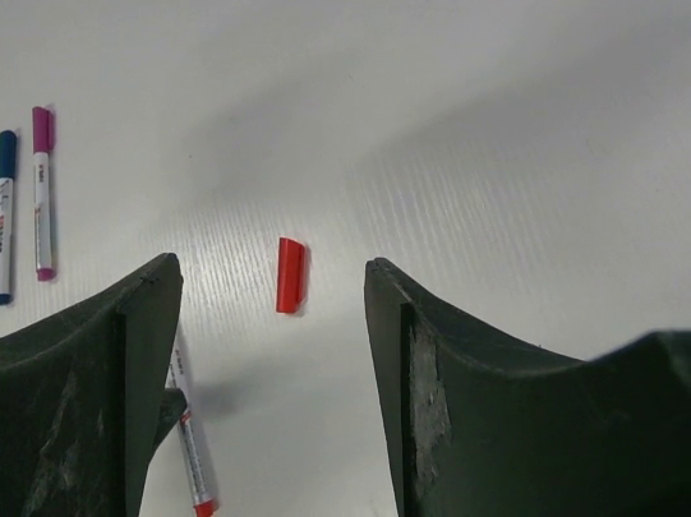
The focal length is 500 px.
> To push the red cap seen at (291, 252) toward the blue cap seen at (8, 139), which side of the red cap seen at (291, 252) does my hand go on, left or right, from the camera's view?
right
> After turning the image a quarter turn counterclockwise, would the red cap seen at (291, 252) sit above or below the blue cap seen at (8, 139)?
above
> In standard image coordinates, where y grows downward, which of the blue cap seen at (8, 139) or the red cap seen at (291, 252) has the smaller y value?
the blue cap
